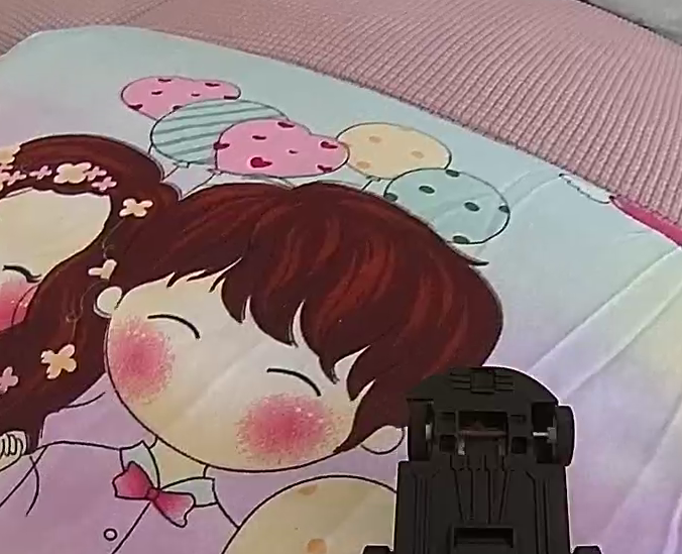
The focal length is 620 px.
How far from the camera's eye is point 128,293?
21.7cm

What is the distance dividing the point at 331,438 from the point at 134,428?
0.206ft

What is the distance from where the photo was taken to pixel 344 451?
183mm

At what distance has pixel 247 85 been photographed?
355mm

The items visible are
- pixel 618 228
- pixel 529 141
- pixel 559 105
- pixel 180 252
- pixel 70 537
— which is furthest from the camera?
pixel 559 105

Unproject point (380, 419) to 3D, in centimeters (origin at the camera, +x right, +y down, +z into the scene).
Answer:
(1.2, 4.5, 19.1)

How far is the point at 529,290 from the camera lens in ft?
0.807

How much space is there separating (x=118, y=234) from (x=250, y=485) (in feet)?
0.391

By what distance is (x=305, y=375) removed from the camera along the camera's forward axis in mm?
201

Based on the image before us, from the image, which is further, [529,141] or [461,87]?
[461,87]

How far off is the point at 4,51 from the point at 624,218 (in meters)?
0.611

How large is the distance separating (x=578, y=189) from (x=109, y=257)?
0.795 feet

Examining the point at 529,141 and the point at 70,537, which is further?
the point at 529,141

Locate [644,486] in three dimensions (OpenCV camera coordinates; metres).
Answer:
(0.101, 0.069, 0.182)

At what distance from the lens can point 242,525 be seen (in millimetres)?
165

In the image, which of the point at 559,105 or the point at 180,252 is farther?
the point at 559,105

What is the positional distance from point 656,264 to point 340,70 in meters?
0.257

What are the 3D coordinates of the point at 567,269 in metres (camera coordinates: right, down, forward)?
(0.098, -0.005, 0.260)

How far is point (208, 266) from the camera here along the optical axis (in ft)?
0.759

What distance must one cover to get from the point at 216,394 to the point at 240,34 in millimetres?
354

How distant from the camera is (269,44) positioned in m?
0.451

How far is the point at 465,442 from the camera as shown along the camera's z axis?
121 millimetres

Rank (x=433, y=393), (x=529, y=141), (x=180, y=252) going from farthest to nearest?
(x=529, y=141) > (x=180, y=252) > (x=433, y=393)
